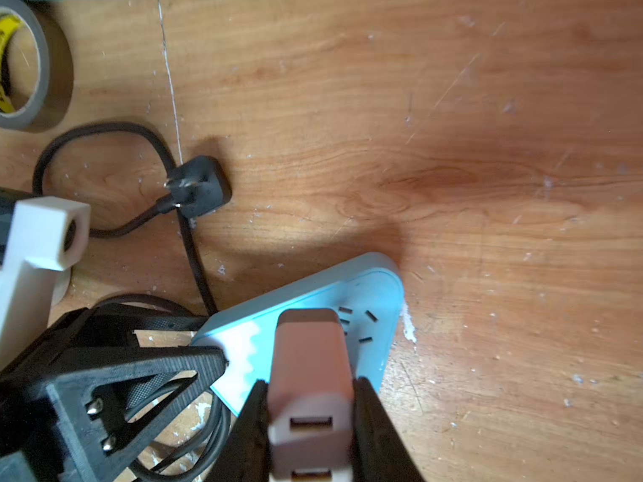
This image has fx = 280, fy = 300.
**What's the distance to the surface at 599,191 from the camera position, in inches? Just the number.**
5.8

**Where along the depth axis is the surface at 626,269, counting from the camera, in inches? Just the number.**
5.9

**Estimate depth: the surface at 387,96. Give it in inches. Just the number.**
6.6

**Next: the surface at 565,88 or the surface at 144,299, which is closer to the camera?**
surface at 565,88

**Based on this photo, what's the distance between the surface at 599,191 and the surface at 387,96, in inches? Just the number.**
4.6

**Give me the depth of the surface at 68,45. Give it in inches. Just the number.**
9.1

